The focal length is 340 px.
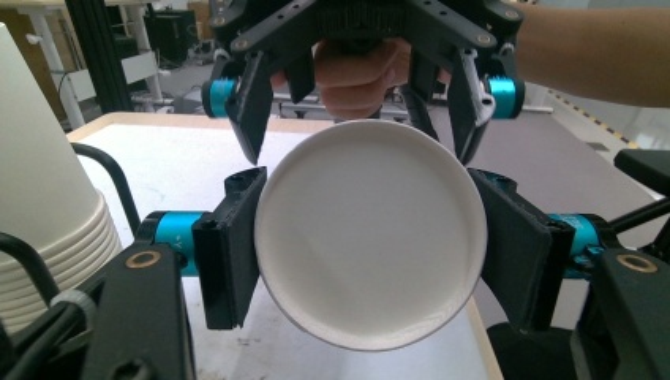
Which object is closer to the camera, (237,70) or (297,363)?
(237,70)

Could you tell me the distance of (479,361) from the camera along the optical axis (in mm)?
231

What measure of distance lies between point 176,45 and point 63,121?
166.5 centimetres

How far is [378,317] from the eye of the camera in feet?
0.246

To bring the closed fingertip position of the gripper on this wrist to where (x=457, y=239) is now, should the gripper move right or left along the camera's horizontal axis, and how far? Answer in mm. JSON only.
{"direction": "right", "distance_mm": 17}

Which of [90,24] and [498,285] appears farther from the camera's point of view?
[90,24]

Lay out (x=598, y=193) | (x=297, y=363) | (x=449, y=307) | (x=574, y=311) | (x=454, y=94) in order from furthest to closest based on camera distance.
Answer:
(x=598, y=193) > (x=574, y=311) > (x=297, y=363) > (x=454, y=94) > (x=449, y=307)

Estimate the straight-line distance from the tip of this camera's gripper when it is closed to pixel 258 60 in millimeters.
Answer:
76

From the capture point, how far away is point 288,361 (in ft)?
0.740

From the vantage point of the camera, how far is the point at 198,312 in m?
0.255

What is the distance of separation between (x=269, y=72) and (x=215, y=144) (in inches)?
15.43

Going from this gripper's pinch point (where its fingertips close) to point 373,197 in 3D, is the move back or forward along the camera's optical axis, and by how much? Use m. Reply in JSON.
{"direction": "back", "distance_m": 0.037}

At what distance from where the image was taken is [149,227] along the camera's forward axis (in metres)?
0.073

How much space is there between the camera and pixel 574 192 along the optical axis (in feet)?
5.462

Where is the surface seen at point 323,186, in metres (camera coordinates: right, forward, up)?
(-0.003, 0.076, 0.001)

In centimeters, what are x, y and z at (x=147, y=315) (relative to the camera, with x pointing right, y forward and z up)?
(-2.6, 4.7, -1.7)

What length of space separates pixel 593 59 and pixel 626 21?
0.032 meters

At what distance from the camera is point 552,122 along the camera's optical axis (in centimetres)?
255.2

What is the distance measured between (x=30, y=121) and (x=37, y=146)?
11 millimetres

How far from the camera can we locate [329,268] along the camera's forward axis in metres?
0.075

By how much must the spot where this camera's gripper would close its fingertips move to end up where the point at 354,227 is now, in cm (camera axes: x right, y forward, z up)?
(-0.5, -3.8, -0.1)

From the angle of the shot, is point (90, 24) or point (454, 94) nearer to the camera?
point (454, 94)

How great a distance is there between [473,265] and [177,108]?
7.229 feet

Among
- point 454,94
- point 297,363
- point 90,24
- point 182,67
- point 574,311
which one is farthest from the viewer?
point 182,67

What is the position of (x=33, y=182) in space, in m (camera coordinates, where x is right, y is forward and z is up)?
(-0.129, 0.145, 0.003)

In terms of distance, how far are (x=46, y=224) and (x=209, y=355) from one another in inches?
5.06

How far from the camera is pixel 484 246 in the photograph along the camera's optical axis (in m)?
0.073
